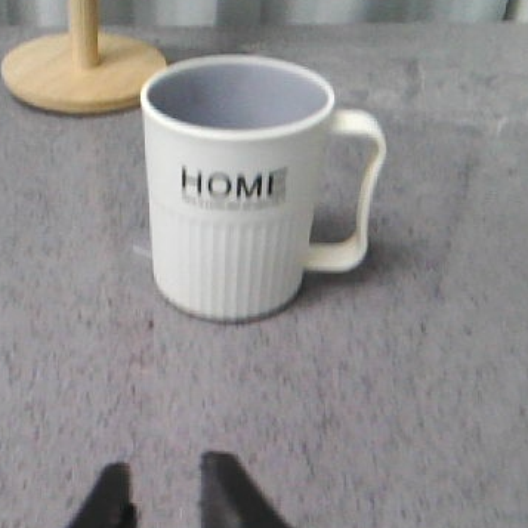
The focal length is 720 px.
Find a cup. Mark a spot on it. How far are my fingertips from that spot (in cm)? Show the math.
Where the fingertips would meet: pixel (175, 514), depth ≈ 11.7 cm
Cup: pixel (227, 188), depth ≈ 28.3 cm
Forward = object depth - fingertip depth = 28.3 - 11.7 = 16.6 cm
Right of the fingertips ≈ 2.1 cm
Down from the fingertips ≈ -8.2 cm
Straight-line distance = √(forward² + right² + down²) = √(16.6² + 2.1² + (-8.2)²) = 18.6 cm
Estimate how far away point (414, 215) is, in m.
0.40
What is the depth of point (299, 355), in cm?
31.4
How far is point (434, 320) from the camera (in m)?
0.33
